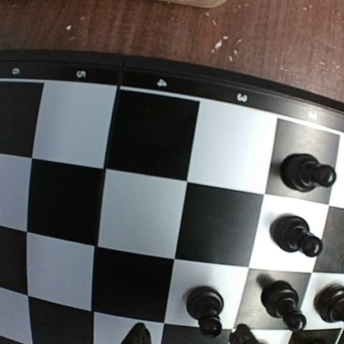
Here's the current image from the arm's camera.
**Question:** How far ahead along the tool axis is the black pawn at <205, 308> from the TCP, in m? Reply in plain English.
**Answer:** In the gripper's forward direction, the gap from the tips to the black pawn at <205, 308> measures 0.013 m.

